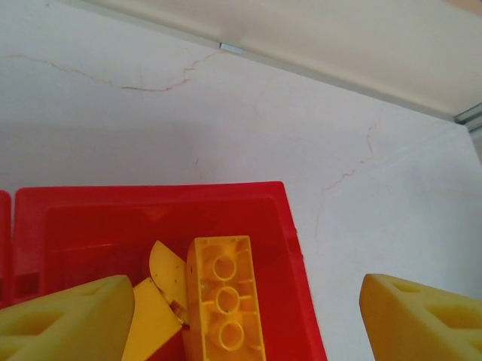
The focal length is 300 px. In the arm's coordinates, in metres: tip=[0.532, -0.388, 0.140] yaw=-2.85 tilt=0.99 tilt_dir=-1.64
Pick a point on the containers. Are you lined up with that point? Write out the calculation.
Containers: at (158, 192)
Where the gripper would land if lowered vertically: (175, 303)
Offset right in the picture ≈ -0.024 m
Offset up in the picture ≈ 0.044 m
Picture right, in the arm's axes = (cos(yaw), sin(yaw)) = (cos(-2.85), sin(-2.85)) = (-0.958, -0.287)
Picture up, in the arm's axes = (-sin(yaw), cos(yaw)) = (0.287, -0.958)
Move = offset right × picture right + offset up × picture up = -0.024 × (-0.958, -0.287) + 0.044 × (0.287, -0.958) = (0.036, -0.035) m
Target = tip + move = (0.532, -0.388) + (0.036, -0.035) = (0.568, -0.423) m
Length of the move = √(0.036² + (-0.035)²) = 0.050 m
Lined up (within 0.02 m)? 0.050 ≥ 0.02, so no
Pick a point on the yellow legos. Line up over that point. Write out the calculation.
Yellow legos: at (227, 300)
Where the gripper would land if lowered vertically: (175, 303)
Offset right in the picture ≈ 0.022 m
Offset up in the picture ≈ 0.002 m
Picture right, in the arm's axes = (cos(yaw), sin(yaw)) = (cos(-2.85), sin(-2.85)) = (-0.958, -0.287)
Picture up, in the arm's axes = (-sin(yaw), cos(yaw)) = (0.287, -0.958)
Move = offset right × picture right + offset up × picture up = 0.022 × (-0.958, -0.287) + 0.002 × (0.287, -0.958) = (-0.021, -0.008) m
Target = tip + move = (0.532, -0.388) + (-0.021, -0.008) = (0.511, -0.396) m
Length of the move = √((-0.021)² + (-0.008)²) = 0.022 m
Lined up before the move (within 0.02 m)? 0.022 ≥ 0.02, so no
